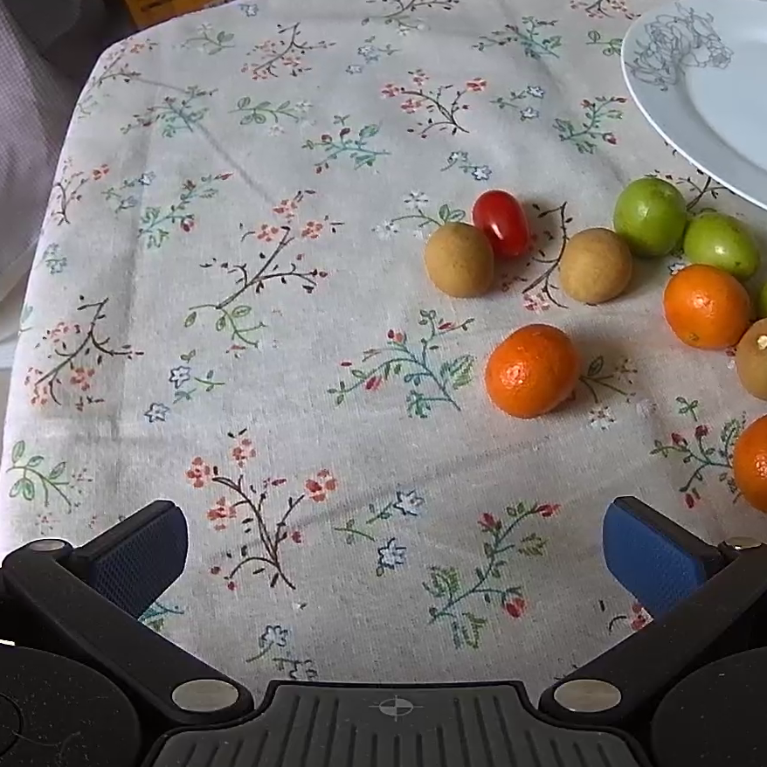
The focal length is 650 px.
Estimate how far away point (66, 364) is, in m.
0.250
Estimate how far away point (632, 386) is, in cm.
22.3
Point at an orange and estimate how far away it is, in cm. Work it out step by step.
Position in the image: (535, 365)
Edge pixels: (493, 401), (571, 341)
Apparent size = √((571 − 493)² + (401 − 341)²) = 98 px
Real size ≈ 3.2 cm
Distance from the camera = focal length × real size ÷ apparent size = 650 × 3.2 ÷ 98 = 21.2 cm
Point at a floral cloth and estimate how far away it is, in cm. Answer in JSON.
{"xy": [238, 342], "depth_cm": 25.2}
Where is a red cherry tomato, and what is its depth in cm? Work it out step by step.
Position in the image: (500, 216)
Edge pixels: (481, 194), (525, 251)
Apparent size = √((525 − 481)² + (251 − 194)²) = 72 px
Real size ≈ 3.0 cm
Distance from the camera = focal length × real size ÷ apparent size = 650 × 3.0 ÷ 72 = 27.1 cm
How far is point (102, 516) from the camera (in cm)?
21.5
